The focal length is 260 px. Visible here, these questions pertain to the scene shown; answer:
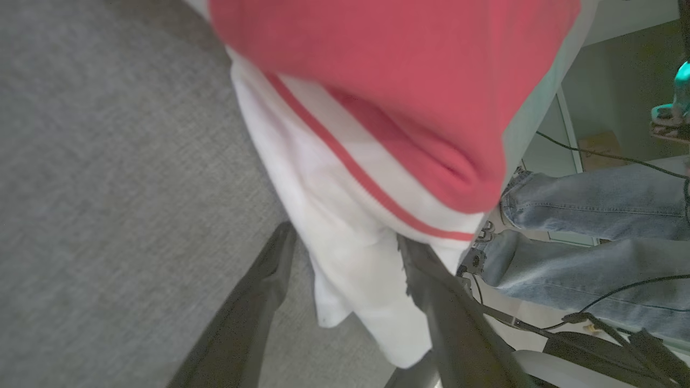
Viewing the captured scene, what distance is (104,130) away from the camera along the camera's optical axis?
0.063 metres

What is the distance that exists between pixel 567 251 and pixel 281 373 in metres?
0.712

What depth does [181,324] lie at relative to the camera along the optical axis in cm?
8.0

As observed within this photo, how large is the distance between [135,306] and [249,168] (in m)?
0.051

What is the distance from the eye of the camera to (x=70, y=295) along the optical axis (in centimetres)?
6.3

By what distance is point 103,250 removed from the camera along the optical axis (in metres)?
0.066

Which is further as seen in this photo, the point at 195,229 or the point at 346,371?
the point at 346,371

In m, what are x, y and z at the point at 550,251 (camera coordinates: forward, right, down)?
(0.615, 0.492, 0.110)

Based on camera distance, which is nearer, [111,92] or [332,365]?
[111,92]

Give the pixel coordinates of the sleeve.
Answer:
(350,269)

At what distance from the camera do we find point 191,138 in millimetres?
74

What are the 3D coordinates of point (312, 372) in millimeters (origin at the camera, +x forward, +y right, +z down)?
(112, -14, 72)

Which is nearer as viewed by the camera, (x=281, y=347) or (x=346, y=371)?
(x=281, y=347)

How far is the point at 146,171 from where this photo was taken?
0.069 metres

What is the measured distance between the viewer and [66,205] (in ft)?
0.200

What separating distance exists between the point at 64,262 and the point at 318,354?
9.3 cm

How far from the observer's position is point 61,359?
6.4 centimetres

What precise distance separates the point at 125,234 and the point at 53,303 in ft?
0.077
